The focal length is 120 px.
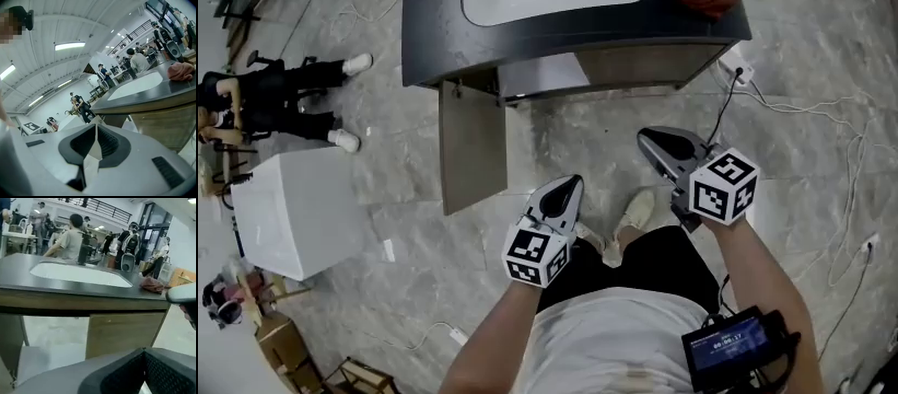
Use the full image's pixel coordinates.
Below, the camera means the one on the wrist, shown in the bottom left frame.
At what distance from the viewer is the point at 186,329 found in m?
1.558

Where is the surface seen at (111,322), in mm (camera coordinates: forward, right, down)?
(442, 48, 101)

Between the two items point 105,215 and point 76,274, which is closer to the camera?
point 76,274

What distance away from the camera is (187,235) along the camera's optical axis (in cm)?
312.9

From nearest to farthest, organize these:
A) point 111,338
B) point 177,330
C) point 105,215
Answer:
point 111,338
point 177,330
point 105,215

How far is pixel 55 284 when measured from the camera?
364 mm

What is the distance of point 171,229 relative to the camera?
3.808 m

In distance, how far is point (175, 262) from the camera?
12.048ft

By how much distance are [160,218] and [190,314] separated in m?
6.772

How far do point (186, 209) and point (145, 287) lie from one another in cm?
406.8

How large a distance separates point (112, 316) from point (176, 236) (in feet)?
16.593

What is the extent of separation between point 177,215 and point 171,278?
2386mm

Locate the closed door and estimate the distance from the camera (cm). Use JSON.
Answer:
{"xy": [121, 334], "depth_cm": 48.4}

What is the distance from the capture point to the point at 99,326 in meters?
0.437

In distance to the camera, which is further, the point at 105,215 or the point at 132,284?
the point at 105,215

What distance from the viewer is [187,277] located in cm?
281.9

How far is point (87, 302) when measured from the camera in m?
0.376

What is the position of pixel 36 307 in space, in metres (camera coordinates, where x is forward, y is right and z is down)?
(0.345, -0.179, 0.032)
